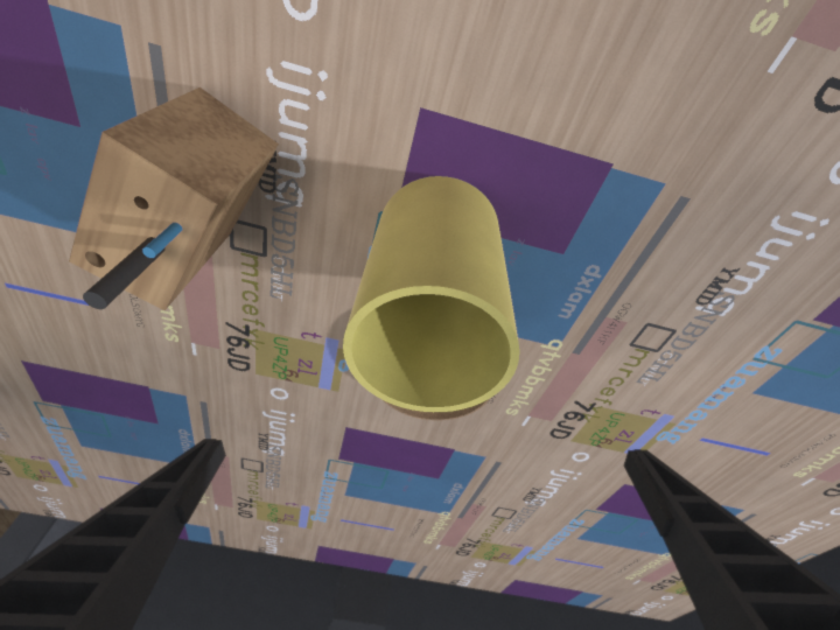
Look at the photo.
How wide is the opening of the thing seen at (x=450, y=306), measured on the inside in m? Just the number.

0.065

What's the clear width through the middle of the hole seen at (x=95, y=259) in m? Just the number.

0.009

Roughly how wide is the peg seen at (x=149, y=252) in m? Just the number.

0.005

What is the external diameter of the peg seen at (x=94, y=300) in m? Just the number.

0.008

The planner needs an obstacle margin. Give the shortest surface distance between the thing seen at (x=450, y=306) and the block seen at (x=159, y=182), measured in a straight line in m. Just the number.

0.065

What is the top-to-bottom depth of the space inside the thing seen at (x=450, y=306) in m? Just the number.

0.095

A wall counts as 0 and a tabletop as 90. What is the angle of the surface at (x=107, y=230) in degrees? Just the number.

90

